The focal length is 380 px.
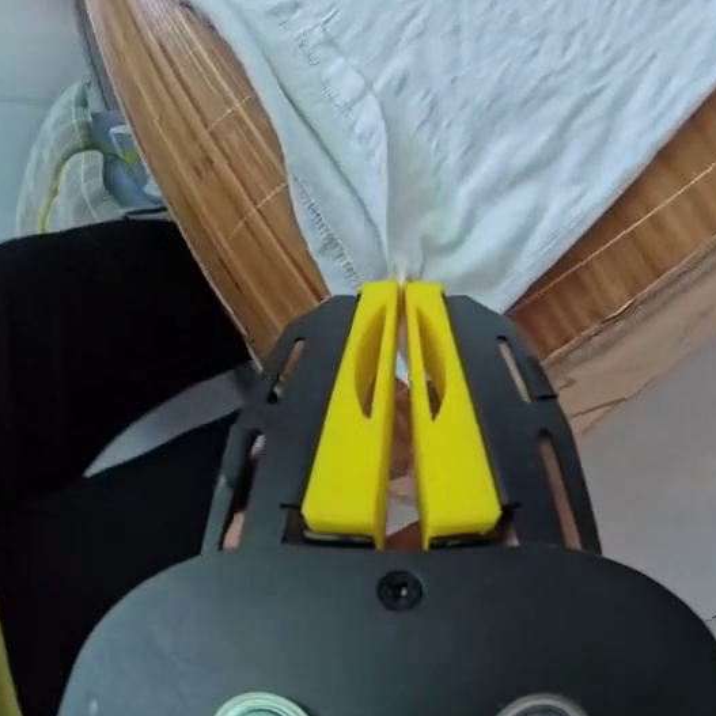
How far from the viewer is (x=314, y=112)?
190mm

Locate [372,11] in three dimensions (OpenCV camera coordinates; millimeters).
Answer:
(2, -209, 168)

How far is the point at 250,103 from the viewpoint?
200 millimetres

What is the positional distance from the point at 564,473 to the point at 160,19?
15.00 inches

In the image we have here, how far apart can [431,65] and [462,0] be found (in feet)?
0.163

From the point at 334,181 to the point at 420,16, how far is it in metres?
0.115

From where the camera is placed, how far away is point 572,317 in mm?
184

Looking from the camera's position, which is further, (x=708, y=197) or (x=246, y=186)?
(x=246, y=186)

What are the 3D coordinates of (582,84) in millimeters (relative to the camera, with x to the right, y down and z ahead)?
(115, -141, 140)

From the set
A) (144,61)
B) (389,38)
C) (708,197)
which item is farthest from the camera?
(144,61)

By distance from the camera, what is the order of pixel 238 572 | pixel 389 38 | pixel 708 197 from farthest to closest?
1. pixel 389 38
2. pixel 708 197
3. pixel 238 572

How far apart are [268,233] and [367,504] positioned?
18.9cm

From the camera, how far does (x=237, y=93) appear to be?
20.1 cm

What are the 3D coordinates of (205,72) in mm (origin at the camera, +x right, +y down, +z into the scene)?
(-114, -190, 204)

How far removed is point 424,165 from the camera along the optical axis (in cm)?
18.1

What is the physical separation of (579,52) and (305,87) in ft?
0.530

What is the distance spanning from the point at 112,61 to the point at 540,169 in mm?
372

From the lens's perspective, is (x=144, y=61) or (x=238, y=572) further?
(x=144, y=61)

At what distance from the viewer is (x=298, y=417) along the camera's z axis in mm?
81

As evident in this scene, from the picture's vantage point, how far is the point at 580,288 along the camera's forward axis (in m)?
0.178

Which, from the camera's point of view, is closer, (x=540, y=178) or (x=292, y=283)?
(x=540, y=178)

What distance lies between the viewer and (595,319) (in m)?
0.180

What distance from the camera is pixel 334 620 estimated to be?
1.86 inches
